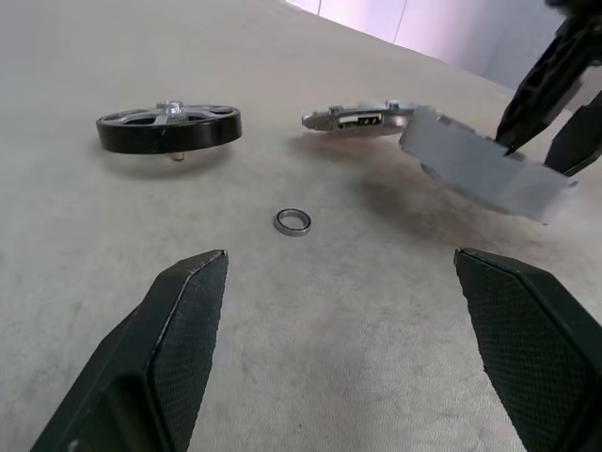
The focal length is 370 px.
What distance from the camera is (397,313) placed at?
151mm

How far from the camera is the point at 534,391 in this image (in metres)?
0.069

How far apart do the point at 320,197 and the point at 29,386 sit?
0.499 ft

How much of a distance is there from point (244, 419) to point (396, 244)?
4.48 inches

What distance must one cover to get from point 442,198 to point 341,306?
11.8 cm

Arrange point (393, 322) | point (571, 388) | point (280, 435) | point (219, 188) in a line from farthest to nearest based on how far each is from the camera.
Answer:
point (219, 188) > point (393, 322) > point (280, 435) > point (571, 388)

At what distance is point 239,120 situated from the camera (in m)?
0.211

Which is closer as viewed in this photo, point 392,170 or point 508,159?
point 508,159

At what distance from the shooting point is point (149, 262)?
148mm

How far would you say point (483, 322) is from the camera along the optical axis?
0.289ft

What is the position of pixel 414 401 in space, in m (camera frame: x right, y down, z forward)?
(0.037, 0.058, 0.121)

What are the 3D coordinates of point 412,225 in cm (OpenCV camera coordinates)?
(6.0, -0.1, 20.3)

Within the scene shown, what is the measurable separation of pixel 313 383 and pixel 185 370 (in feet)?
0.197

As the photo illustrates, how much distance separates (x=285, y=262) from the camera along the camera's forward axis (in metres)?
0.164

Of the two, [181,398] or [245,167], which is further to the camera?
[245,167]

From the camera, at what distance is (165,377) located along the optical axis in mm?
62

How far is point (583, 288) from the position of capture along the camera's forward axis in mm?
183

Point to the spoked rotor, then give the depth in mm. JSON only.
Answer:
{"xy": [170, 127], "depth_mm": 179}
